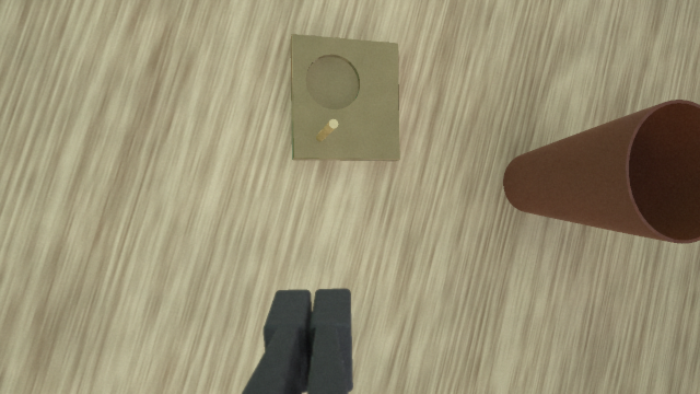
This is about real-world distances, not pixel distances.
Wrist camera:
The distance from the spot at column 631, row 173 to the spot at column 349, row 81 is 18.8 cm.
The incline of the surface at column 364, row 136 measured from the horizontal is 0°.
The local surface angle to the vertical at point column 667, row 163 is 6°.
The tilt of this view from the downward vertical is 14°.
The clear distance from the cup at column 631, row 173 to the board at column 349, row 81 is 8.4 cm.
